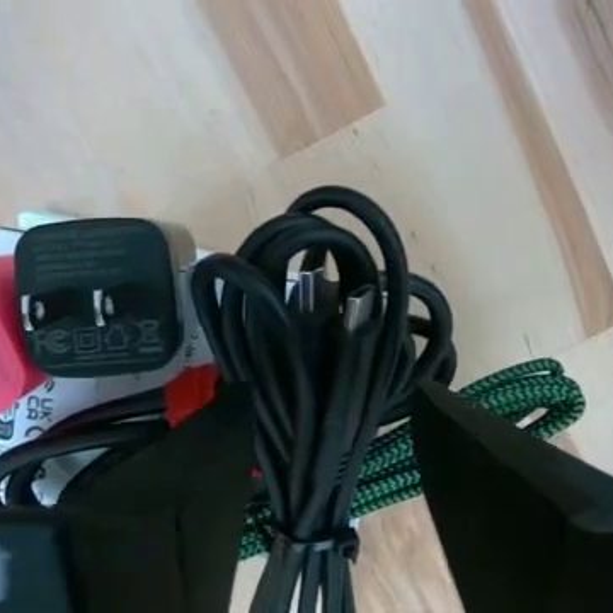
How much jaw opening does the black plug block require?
Approx. 31 millimeters.
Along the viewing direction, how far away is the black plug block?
Approx. 110 millimeters.
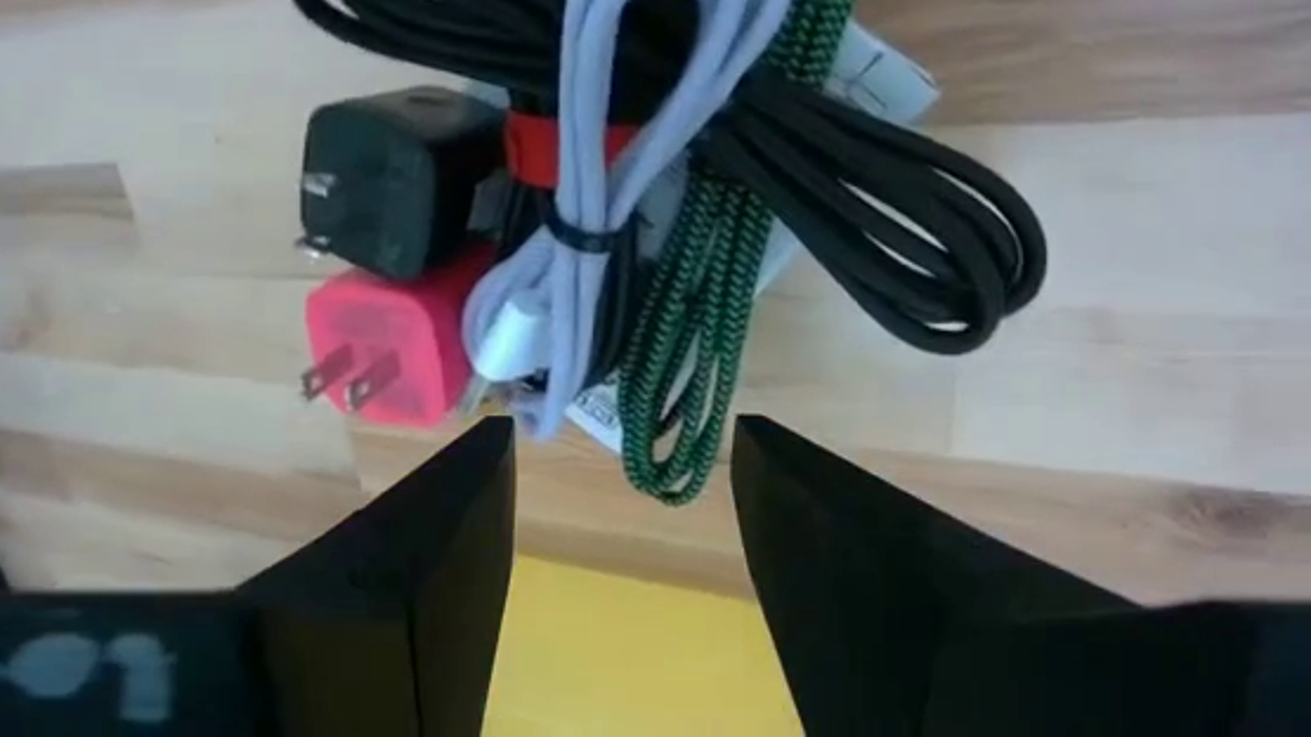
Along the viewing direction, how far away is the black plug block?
Approx. 147 millimeters.
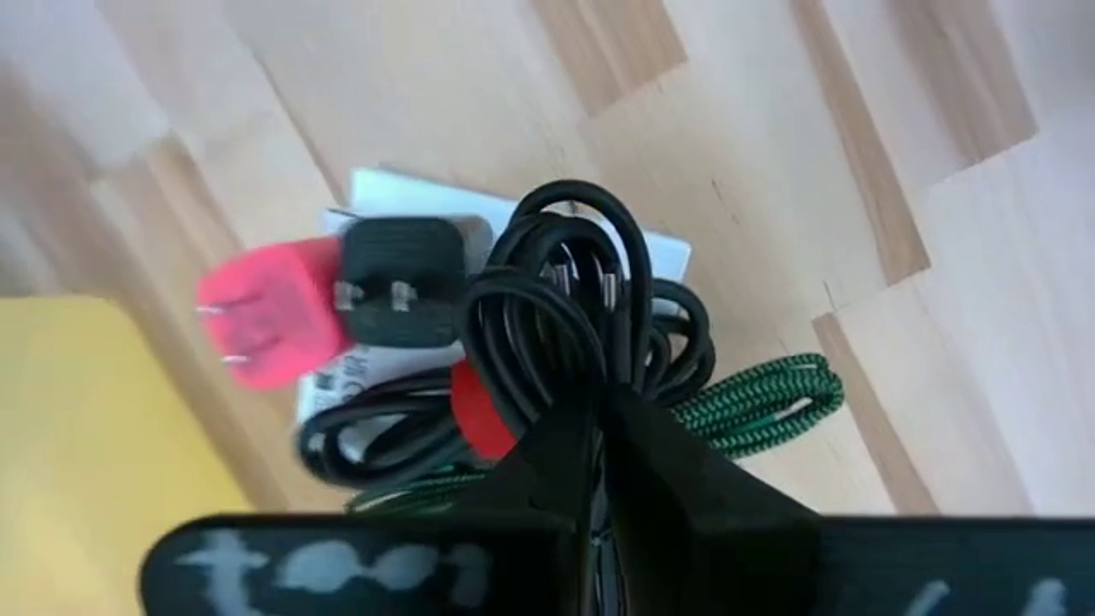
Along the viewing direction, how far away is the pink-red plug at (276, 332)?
Approx. 139 millimeters.
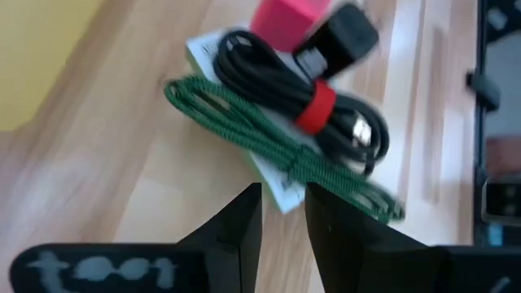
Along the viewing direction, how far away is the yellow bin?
Approx. 150 millimeters.
